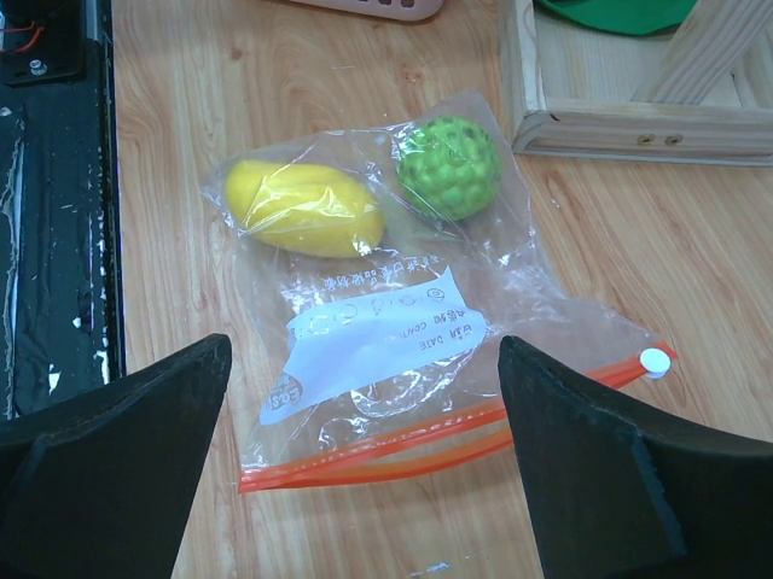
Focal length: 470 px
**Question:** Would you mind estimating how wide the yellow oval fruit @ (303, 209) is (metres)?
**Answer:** 0.061 metres.

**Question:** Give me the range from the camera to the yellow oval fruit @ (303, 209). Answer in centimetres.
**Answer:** 30.9 centimetres.

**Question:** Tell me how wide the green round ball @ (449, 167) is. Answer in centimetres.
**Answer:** 7.2 centimetres.

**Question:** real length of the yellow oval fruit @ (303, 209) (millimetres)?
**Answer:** 111 millimetres.

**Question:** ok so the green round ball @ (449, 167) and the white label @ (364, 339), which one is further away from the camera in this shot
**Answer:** The green round ball.

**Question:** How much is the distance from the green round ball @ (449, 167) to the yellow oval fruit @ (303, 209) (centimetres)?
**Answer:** 10.2 centimetres.

